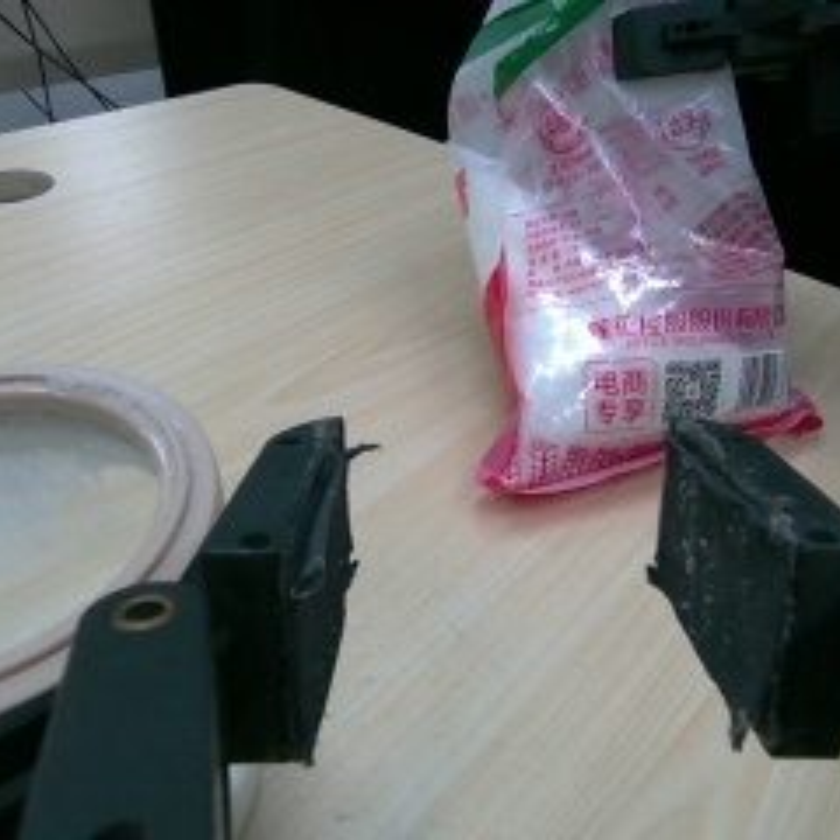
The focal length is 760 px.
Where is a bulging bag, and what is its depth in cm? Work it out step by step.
Pixel: (624, 246)
Edge pixels: (473, 258), (759, 193)
Apparent span = sqrt((759 - 473)**2 + (258 - 193)**2) = 293 px
True span ~ 11.0 cm
Distance = focal length * true span / apparent span = 760 * 11.0 / 293 = 28.5 cm
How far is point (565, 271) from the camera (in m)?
0.275
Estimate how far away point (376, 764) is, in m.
0.181
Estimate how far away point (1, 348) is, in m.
0.304
